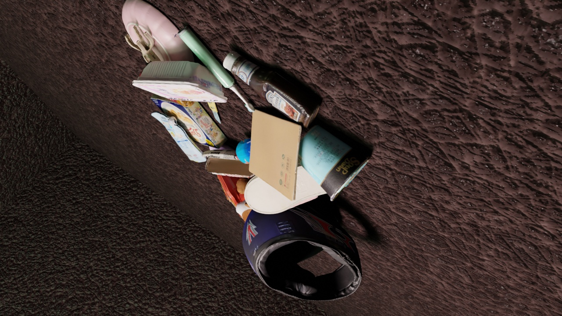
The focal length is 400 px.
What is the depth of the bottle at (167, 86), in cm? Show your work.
Edge pixels: (133, 81), (201, 90)
Physical size ≈ 17.7 cm
Size in the image = √((201 - 133)² + (90 - 81)²) = 69 px
Distance = focal length · physical size / size in the image = 400 · 17.7 / 69 = 102.6 cm
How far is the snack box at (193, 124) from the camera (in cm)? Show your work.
Edge pixels: (157, 95), (215, 148)
Physical size ≈ 22.3 cm
Size in the image = √((215 - 157)² + (148 - 95)²) = 79 px
Distance = focal length · physical size / size in the image = 400 · 22.3 / 79 = 112.9 cm
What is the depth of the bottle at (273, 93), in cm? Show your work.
Edge pixels: (223, 60), (316, 114)
Physical size ≈ 19.8 cm
Size in the image = √((316 - 223)² + (114 - 60)²) = 108 px
Distance = focal length · physical size / size in the image = 400 · 19.8 / 108 = 73.3 cm
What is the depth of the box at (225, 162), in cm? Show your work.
Edge pixels: (202, 153), (253, 175)
Physical size ≈ 15.7 cm
Size in the image = √((253 - 202)² + (175 - 153)²) = 56 px
Distance = focal length · physical size / size in the image = 400 · 15.7 / 56 = 112.1 cm
